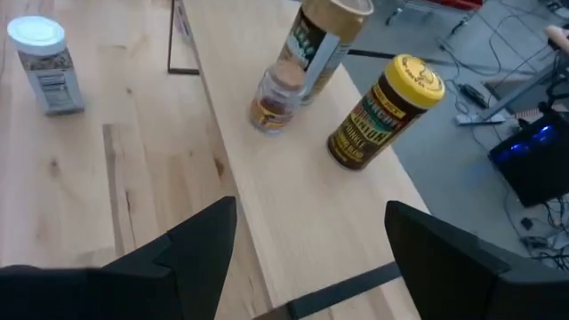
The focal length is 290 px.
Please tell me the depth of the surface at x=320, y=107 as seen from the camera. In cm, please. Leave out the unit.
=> 32.6
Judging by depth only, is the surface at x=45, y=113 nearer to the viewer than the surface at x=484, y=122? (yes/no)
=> Yes.
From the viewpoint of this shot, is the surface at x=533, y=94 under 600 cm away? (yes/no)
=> Yes.
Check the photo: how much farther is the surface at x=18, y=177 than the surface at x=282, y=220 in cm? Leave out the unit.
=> 7.7
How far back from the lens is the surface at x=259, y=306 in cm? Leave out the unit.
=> 32.8
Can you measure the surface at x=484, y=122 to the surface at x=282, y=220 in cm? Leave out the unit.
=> 281.2
